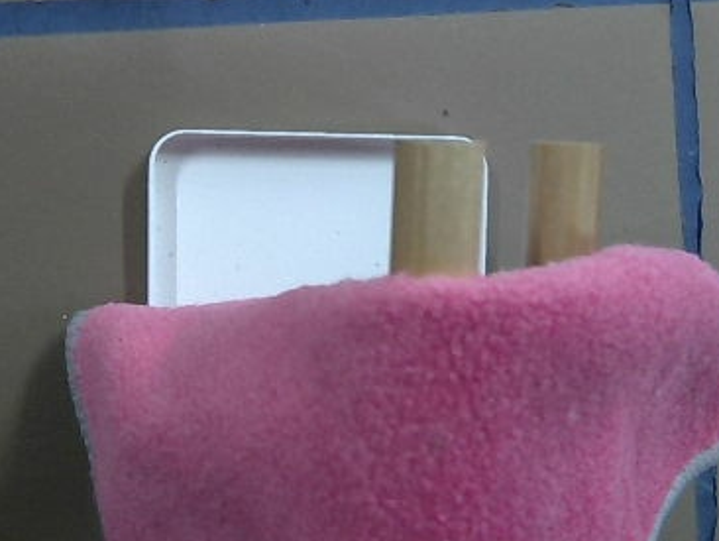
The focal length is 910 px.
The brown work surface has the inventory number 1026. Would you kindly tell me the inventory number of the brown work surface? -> 1026
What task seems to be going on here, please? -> Moving a pink cloth over a white tray
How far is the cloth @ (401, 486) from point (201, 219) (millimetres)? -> About 142 millimeters
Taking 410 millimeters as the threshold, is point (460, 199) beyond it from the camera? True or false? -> False
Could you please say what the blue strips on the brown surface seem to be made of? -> The blue strips seem to be made of adhesive tape.
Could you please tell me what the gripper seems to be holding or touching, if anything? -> A fuzzy pink cloth
